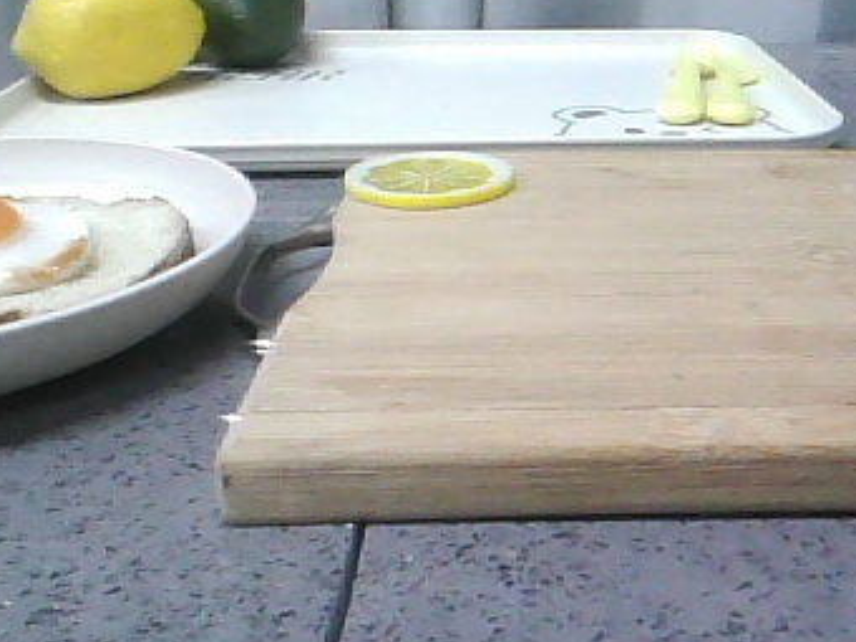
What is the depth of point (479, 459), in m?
0.255
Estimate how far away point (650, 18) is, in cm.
85.9
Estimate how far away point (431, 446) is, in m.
0.256
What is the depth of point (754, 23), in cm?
81.7
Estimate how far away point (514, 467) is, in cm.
25.6
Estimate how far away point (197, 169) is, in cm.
40.9
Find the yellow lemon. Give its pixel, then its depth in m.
(104, 28), 0.586 m
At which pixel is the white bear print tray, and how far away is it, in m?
(665, 101), 0.567 m
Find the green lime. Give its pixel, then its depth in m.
(255, 6), 0.651 m
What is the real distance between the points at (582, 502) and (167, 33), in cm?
44.8
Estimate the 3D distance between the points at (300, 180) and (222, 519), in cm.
26.6
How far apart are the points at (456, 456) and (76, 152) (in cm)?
25.5
